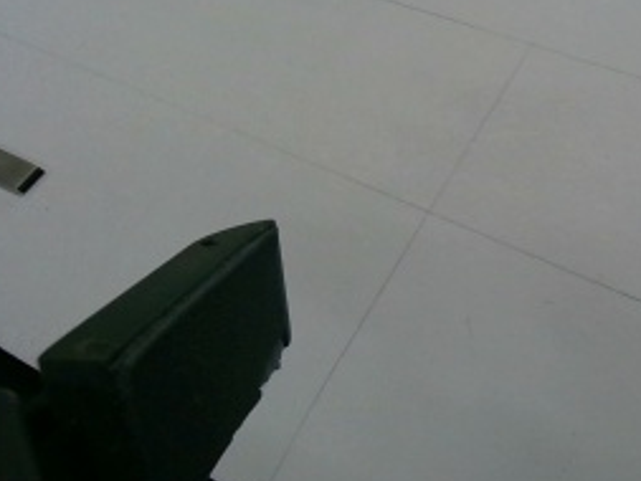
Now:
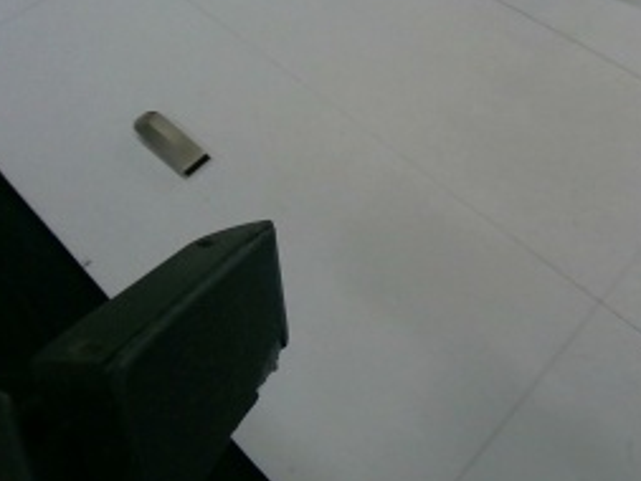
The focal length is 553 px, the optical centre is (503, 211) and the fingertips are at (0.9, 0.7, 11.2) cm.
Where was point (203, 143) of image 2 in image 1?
[33, 160]
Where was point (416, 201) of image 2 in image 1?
[254, 166]
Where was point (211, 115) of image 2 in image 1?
[37, 132]
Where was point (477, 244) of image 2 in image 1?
[314, 189]
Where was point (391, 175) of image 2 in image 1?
[227, 149]
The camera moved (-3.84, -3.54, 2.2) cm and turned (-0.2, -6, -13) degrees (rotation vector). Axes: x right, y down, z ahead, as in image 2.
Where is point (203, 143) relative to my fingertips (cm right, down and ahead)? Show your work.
Same point in image 1: (33, 160)
Lens distortion: small
Without the rotation = (33, 160) rotated by (0.2, 6, 13) degrees = (145, 72)
Parallax in y = 72 − 143 = -71 px
Pixels from centre = 72 − 211 = -139 px
Depth = (focal length × move down − pixels from centre × move ahead) ÷ parallax = (553 × (-3.54) − (-139) × 2.2) ÷ (-71) = (-1957.62 − (-305.8)) ÷ (-71) = -1651.82 ÷ (-71) = 23.3 cm
Right of the camera = (x − centre x) × depth ÷ focal length = (203 − 503) × 23.3 ÷ 553 = -12.6 cm
Down from the camera = (y − centre y) × depth ÷ focal length = (143 − 211) × 23.3 ÷ 553 = -2.9 cm
From the fingertips = (right, down, depth) − fingertips = (-12.6, -2.9, 23.3) − (0.9, 0.7, 11.2) = (-13.5, -3.6, 12.1) cm
If I closed now, would that point be between the fingertips? no
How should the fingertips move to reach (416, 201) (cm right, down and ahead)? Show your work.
Same point in image 1: (254, 166)
Lens distortion: small
Without the rotation = (254, 166) rotated by (0.2, 6, 13) degrees = (336, 119)
Parallax in y = 119 − 201 = -82 px
Pixels from centre = 119 − 211 = -92 px
Depth = (focal length × move down − pixels from centre × move ahead) ÷ parallax = (553 × (-3.54) − (-92) × 2.2) ÷ (-82) = (-1957.62 − (-202.4)) ÷ (-82) = -1755.22 ÷ (-82) = 21.4 cm
Right of the camera = (x − centre x) × depth ÷ focal length = (416 − 503) × 21.4 ÷ 553 = -3.4 cm
Down from the camera = (y − centre y) × depth ÷ focal length = (201 − 211) × 21.4 ÷ 553 = -0.4 cm
From the fingertips = (right, down, depth) − fingertips = (-3.4, -0.4, 21.4) − (0.9, 0.7, 11.2) = (-4.3, -1.1, 10.2) cm
If I closed now, would that point be between the fingertips? no
